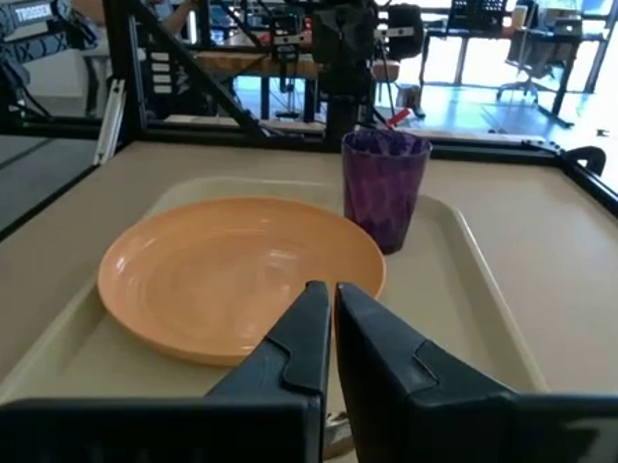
Operator: In this picture, how far from the camera is the plate seen at (x=239, y=276)? Reply in plain English.
Robot: The estimated depth of the plate seen at (x=239, y=276) from the camera is 44.1 cm.
Operator: Farther one, the spot at pixel (x=575, y=22) or the spot at pixel (x=94, y=296)? Reply in plain English.
Robot: Comparing how far the spot at pixel (x=575, y=22) and the spot at pixel (x=94, y=296) are from the camera, the farther is the spot at pixel (x=575, y=22).
Operator: Which object has the greater depth, the spot at pixel (x=363, y=247) or the spot at pixel (x=276, y=185)? Reply in plain English.
Robot: Of the spot at pixel (x=363, y=247) and the spot at pixel (x=276, y=185), the one farther from the camera is the spot at pixel (x=276, y=185).
Operator: Say the depth of the spot at pixel (x=10, y=43). Reply in plain English.
Robot: The z-distance from the camera to the spot at pixel (x=10, y=43) is 72.5 cm.
Operator: Depth of the spot at pixel (x=403, y=256) from the viewer? Reply in plain English.
Robot: By my estimate, the spot at pixel (x=403, y=256) is 49.3 cm from the camera.
Operator: I'd like the distance from the camera to the spot at pixel (x=44, y=274). Reply in plain English.
Robot: The spot at pixel (x=44, y=274) is at a depth of 43.1 cm.
